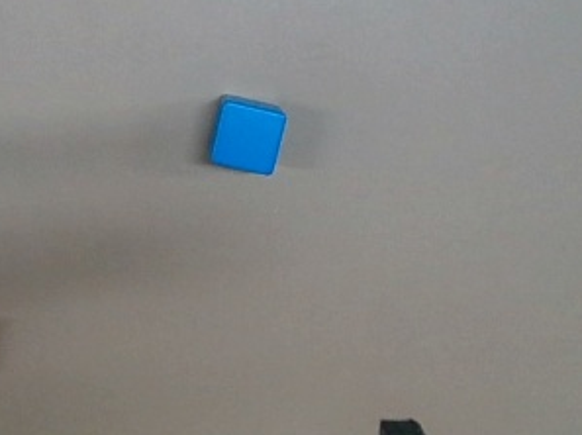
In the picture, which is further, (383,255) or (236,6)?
(383,255)

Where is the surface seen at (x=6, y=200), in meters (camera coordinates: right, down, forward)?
(-0.238, -0.014, 0.614)

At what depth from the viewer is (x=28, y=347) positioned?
2.136 feet

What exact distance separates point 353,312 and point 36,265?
277mm

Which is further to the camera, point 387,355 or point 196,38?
point 387,355

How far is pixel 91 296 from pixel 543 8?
1.463 feet

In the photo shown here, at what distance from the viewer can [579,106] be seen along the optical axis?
654 mm

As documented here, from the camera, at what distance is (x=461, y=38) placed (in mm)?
626

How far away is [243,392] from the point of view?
0.687m

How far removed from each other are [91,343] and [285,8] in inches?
13.01

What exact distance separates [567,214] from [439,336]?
0.151 meters

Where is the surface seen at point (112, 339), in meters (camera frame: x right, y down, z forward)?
(-0.156, 0.106, 0.659)

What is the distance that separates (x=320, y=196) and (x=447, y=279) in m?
0.135

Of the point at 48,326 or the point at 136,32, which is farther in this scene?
the point at 48,326

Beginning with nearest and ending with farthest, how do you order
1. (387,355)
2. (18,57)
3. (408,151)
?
(18,57) → (408,151) → (387,355)

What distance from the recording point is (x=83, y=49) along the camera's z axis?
590mm

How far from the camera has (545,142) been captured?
0.659m

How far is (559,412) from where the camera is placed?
730 mm

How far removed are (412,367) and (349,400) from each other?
6.3 cm

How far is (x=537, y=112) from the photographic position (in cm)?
65.1

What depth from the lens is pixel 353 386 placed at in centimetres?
69.8

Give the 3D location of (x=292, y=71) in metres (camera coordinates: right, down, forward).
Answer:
(0.001, -0.120, 0.616)

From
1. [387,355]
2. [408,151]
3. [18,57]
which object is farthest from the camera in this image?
[387,355]
